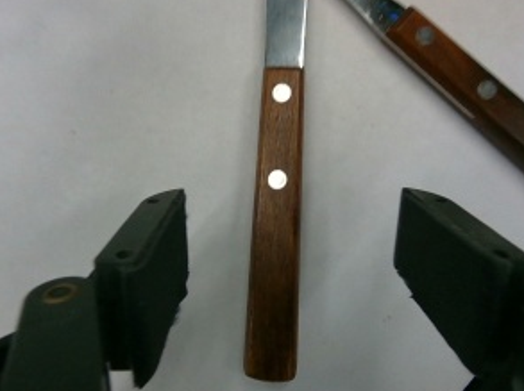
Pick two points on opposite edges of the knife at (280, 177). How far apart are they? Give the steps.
True size ≈ 1.5 cm
Endpoints: (255, 176), (302, 179)
Size in the image = √((302 - 255)² + (179 - 176)²) = 47 px
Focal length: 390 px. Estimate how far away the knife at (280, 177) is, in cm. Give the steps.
Depth = focal length × true size / size in the image = 390 × 1.5 / 47 = 12.4 cm
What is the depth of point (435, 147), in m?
0.134
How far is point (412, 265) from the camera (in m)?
0.092
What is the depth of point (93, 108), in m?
0.130
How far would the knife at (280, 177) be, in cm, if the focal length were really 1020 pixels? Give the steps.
Depth = focal length × true size / size in the image = 1020 × 1.5 / 47 = 32.6 cm
